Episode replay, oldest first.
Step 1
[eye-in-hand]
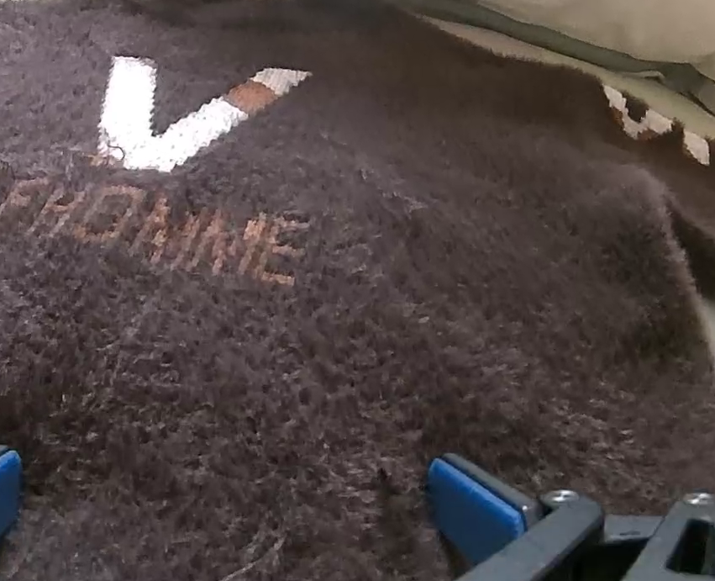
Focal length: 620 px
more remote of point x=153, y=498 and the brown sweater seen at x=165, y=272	the brown sweater seen at x=165, y=272
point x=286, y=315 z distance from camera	17.6 centimetres
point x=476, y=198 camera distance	23.8 centimetres
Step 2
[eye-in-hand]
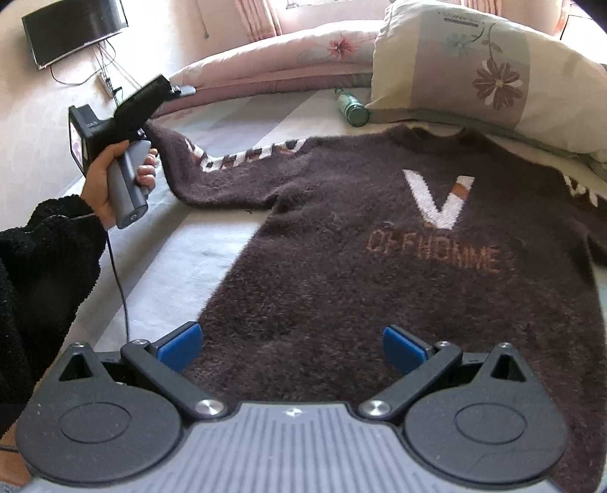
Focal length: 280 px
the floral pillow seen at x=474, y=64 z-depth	36.2 centimetres
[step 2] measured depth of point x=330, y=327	24.5 centimetres
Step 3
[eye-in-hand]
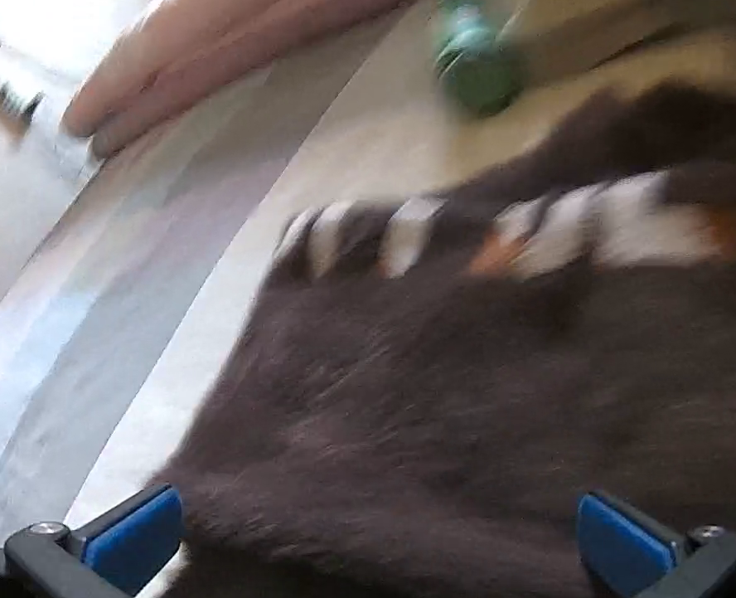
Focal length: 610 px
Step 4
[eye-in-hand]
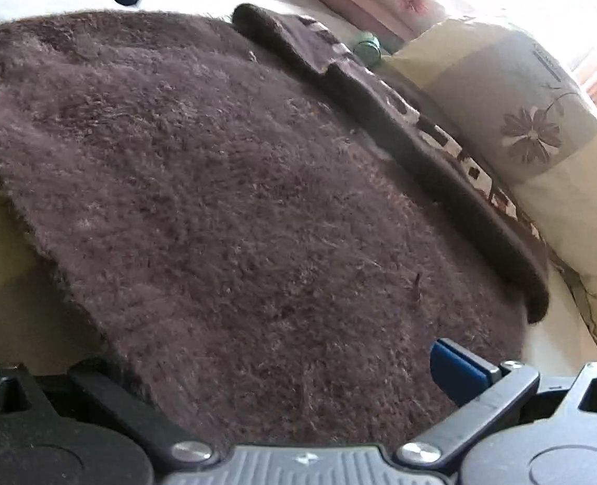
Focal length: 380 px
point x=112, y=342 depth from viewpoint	11.8 centimetres
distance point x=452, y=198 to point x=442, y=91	37.7 centimetres
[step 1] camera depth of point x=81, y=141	23.0 centimetres
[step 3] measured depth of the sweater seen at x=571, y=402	17.1 centimetres
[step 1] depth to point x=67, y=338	15.4 centimetres
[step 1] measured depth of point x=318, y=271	19.3 centimetres
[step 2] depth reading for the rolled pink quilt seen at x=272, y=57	72.3 centimetres
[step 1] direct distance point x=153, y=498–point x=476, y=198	16.4 centimetres
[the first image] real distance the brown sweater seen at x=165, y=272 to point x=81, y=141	9.1 centimetres
